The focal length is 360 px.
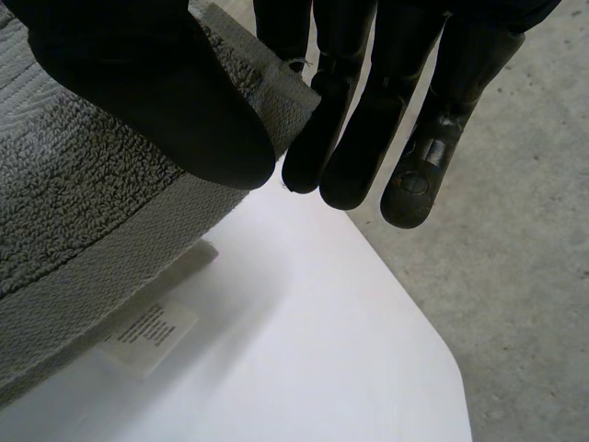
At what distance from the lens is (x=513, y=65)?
47.8cm
